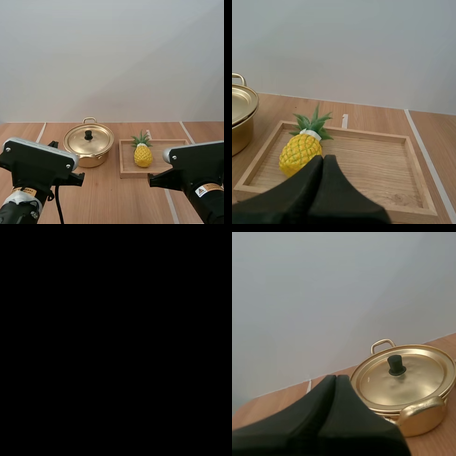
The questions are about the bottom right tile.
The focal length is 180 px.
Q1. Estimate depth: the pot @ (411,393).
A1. 24.0 cm

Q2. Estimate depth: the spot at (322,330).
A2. 47.3 cm

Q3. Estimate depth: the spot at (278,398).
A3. 49.8 cm

